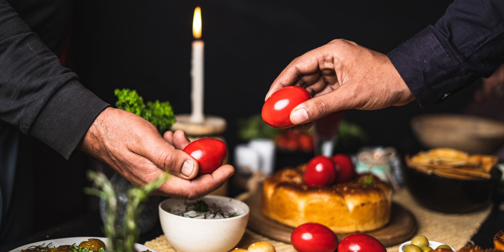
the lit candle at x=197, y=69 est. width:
0.8 inches
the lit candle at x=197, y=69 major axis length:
8.0 inches
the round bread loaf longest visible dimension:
7.8 inches
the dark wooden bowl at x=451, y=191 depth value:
34.1 inches
